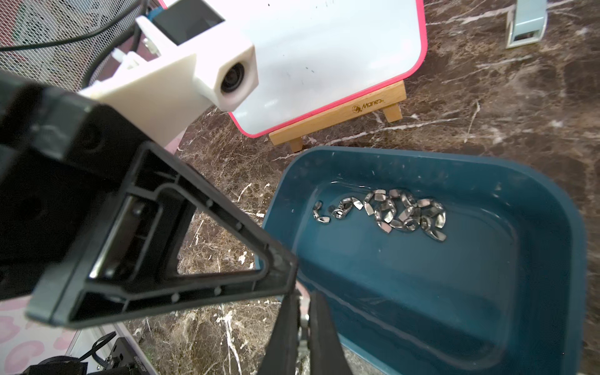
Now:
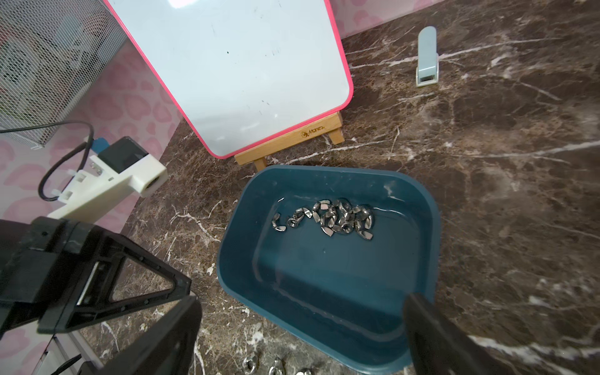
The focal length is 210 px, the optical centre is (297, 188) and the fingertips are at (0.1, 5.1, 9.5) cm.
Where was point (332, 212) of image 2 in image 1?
[391, 204]
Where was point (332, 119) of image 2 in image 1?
[395, 90]
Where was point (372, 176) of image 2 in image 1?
[453, 163]
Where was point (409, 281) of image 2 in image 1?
[503, 297]
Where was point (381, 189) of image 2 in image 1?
[465, 180]
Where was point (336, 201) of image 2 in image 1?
[394, 191]
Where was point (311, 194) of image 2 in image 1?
[361, 182]
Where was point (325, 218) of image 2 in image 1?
[381, 211]
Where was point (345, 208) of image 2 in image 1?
[409, 201]
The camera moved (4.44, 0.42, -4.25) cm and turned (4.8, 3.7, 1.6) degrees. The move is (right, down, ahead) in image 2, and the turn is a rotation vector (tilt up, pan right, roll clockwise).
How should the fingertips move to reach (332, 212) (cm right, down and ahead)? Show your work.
Match in image 1: (391, 204)
Lens distortion: small
Corrected for the turn = (391, 204) rotated by (-4.8, -3.7, -1.6) degrees = (377, 219)
Shift in x = 377 - 332 = 45 px
Pixels from centre = 377 - 297 = 80 px
Depth = (focal length × move right - pixels from centre × move ahead) / shift = (210 × 4.44 - 80 × (-4.25)) / 45 = (932.4 - (-340)) / 45 = 1272.4 / 45 = 28.3 cm
Right of the camera ≈ 4.7 cm
Down from the camera ≈ 3.0 cm
From the fingertips = (right, down, depth) - fingertips = (4.7, 3.0, 28.3) - (0.1, 5.1, 9.5) = (4.6, -2.1, 18.8) cm
Would closing now pinch that exact spot? no
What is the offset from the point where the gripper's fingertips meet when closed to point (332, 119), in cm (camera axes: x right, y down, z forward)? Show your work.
Match in image 1: (395, 90)
Lens distortion: small
Corrected for the turn = (395, 90) rotated by (-4.8, -3.7, -1.6) degrees = (374, 111)
Shift in x = 374 - 332 = 42 px
Pixels from centre = 374 - 297 = 77 px
Depth = (focal length × move right - pixels from centre × move ahead) / shift = (210 × 4.44 - 77 × (-4.25)) / 42 = (932.4 - (-327.25)) / 42 = 1259.65 / 42 = 30.0 cm
Right of the camera ≈ 5.0 cm
Down from the camera ≈ -9.2 cm
From the fingertips = (right, down, depth) - fingertips = (5.0, -9.2, 30.0) - (0.1, 5.1, 9.5) = (4.9, -14.3, 20.5) cm
Would closing now pinch that exact spot? no
